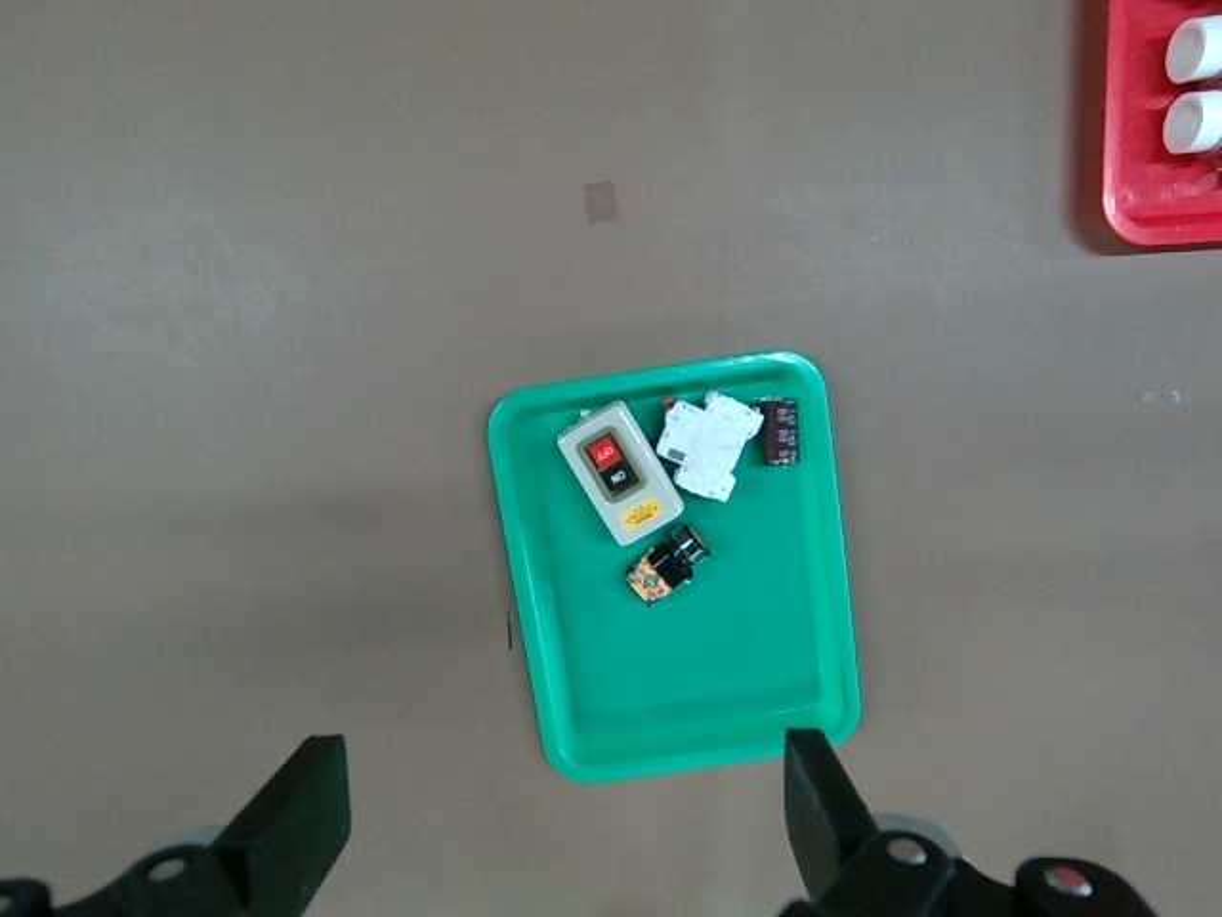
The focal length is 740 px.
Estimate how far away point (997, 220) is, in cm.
55.9
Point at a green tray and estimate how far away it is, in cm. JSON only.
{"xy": [697, 679], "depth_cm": 62.5}
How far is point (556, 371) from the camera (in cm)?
58.1
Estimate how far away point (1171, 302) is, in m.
0.567
